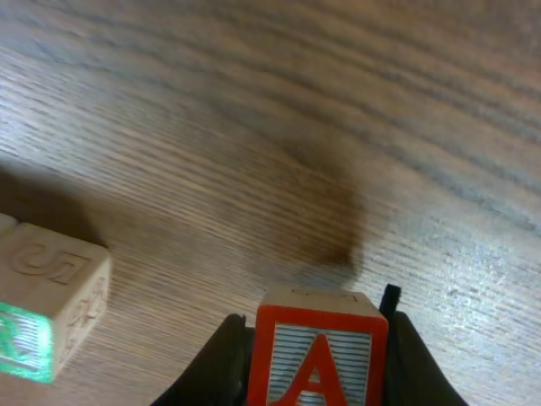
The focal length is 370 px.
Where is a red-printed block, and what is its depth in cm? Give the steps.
Location: (321, 328)
Endpoints: (253, 345), (385, 353)
Size in pixels = sqrt((385 - 253)**2 + (353 - 345)**2) = 132 px
Actual size ~ 2.8 cm
Depth = focal length * actual size / size in pixels = 370 * 2.8 / 132 = 7.8 cm
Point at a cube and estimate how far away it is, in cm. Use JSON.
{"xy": [23, 293], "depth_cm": 9.6}
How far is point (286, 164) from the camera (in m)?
0.10
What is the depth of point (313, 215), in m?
0.11
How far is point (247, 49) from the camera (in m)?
0.09
